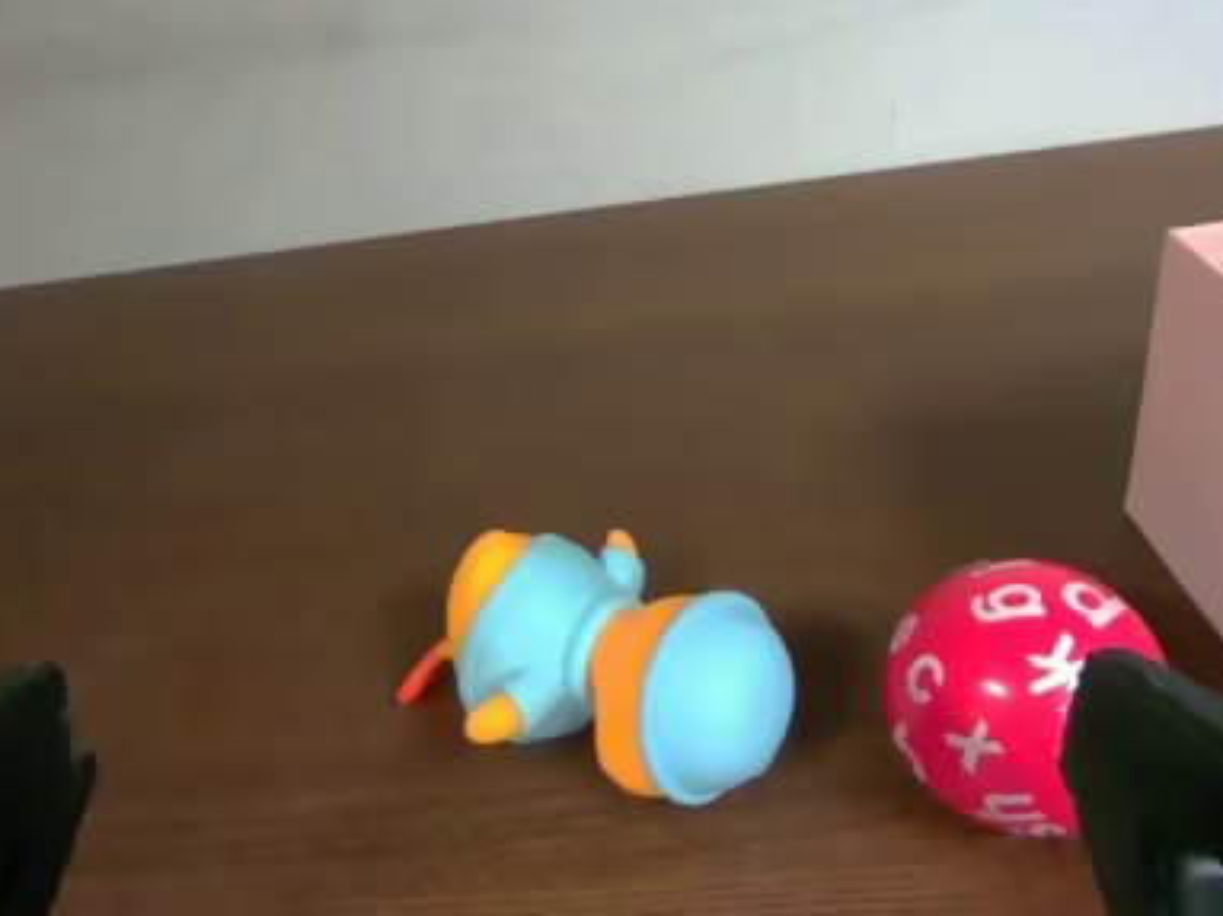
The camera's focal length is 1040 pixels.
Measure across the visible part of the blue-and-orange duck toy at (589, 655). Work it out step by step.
True span: about 10.2 cm
Endpoints: (450, 589), (776, 744)
Apparent span = sqrt((776 - 450)^2 + (744 - 589)^2) = 361 px
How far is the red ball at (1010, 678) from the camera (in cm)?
24.6
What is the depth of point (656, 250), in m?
0.559
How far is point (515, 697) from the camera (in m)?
0.280
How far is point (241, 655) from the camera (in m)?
0.345
